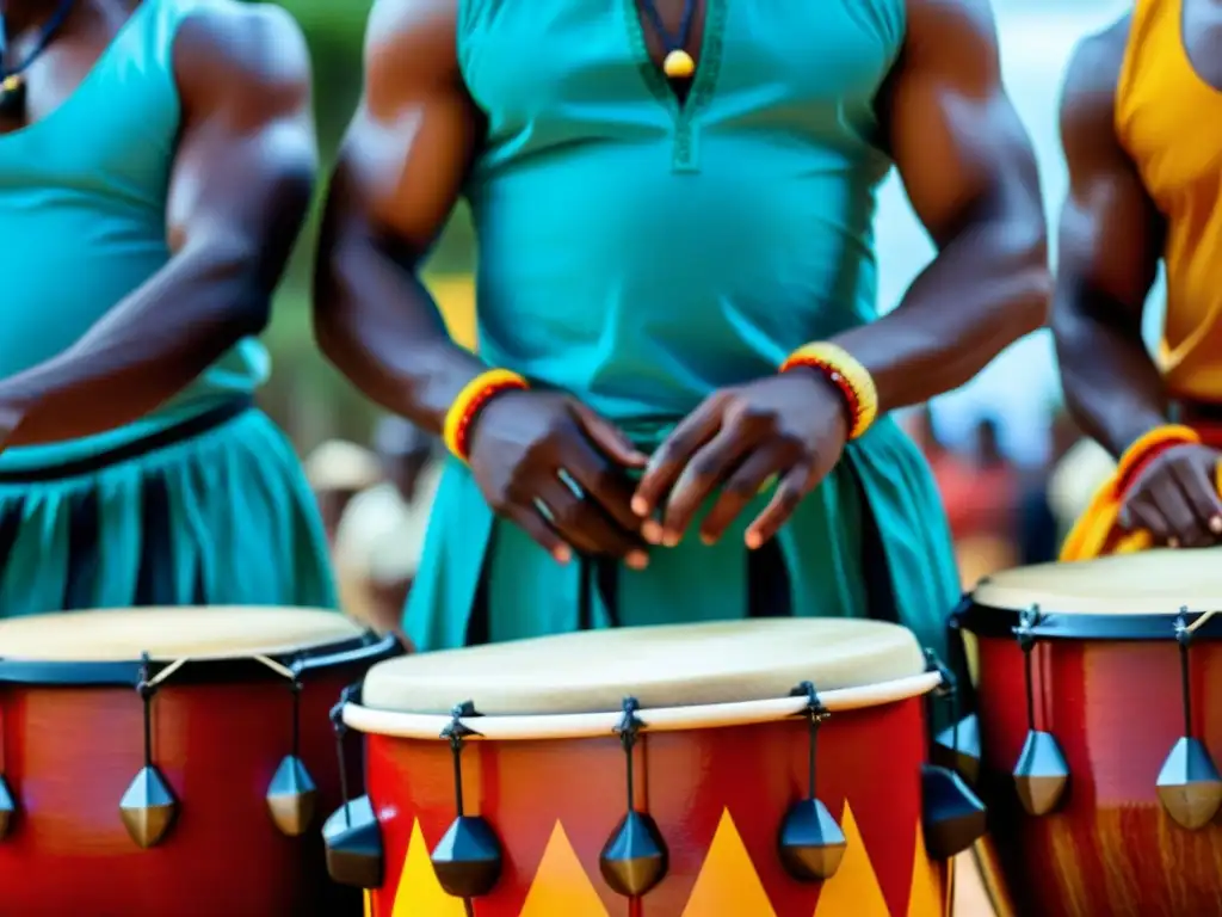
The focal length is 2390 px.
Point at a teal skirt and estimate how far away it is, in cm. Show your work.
Pixel: (698, 579)
Endpoints: (414, 590), (948, 541)
Apparent size = √((948 - 414)² + (590 - 541)²) = 536 px
True size ≈ 41.0 cm
Depth = focal length × true size / apparent size = 2390 × 41.0 / 536 = 182.8 cm
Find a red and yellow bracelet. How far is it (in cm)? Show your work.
Pixel: (843, 380)
Endpoints: (807, 344), (876, 417)
Apparent size = √((876 - 807)² + (417 - 344)²) = 100 px
True size ≈ 7.1 cm
Depth = focal length × true size / apparent size = 2390 × 7.1 / 100 = 169.7 cm
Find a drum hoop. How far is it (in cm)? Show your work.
Pixel: (647, 715)
Endpoints: (349, 725), (939, 681)
Apparent size = √((939 - 349)² + (725 - 681)²) = 592 px
True size ≈ 35.4 cm
Depth = focal length × true size / apparent size = 2390 × 35.4 / 592 = 142.9 cm
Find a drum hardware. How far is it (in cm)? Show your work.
Pixel: (635, 829)
Endpoints: (628, 697), (635, 896)
Apparent size = √((635 - 628)² + (896 - 697)²) = 199 px
True size ≈ 11.6 cm
Depth = focal length × true size / apparent size = 2390 × 11.6 / 199 = 139.3 cm
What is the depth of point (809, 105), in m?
1.767
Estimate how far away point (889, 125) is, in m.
1.838
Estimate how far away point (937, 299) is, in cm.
175.7
